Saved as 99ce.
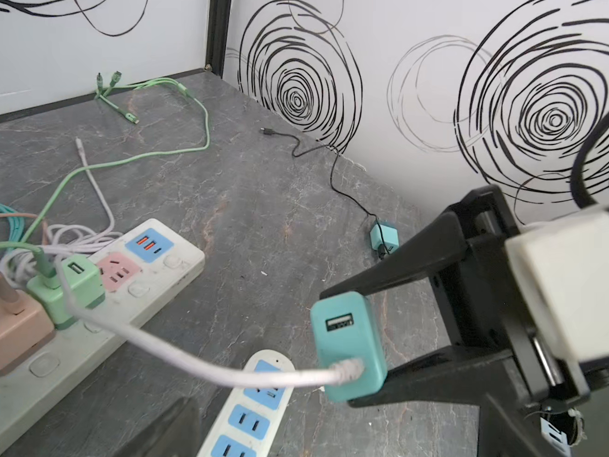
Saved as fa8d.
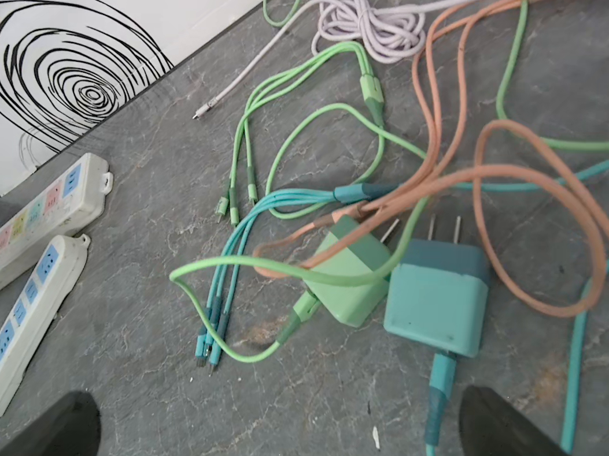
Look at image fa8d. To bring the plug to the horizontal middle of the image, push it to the left.
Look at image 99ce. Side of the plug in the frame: left.
